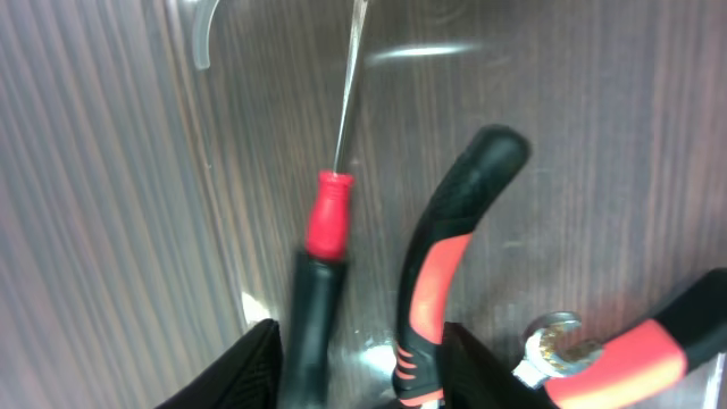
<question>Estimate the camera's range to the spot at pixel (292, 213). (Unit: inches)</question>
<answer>5.0 in.</answer>
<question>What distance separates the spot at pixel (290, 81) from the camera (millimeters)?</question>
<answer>113 mm.</answer>
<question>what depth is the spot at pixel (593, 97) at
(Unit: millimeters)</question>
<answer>104 mm.</answer>
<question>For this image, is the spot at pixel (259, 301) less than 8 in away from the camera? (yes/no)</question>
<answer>Yes.</answer>
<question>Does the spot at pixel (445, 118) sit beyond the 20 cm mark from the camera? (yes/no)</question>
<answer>No.</answer>
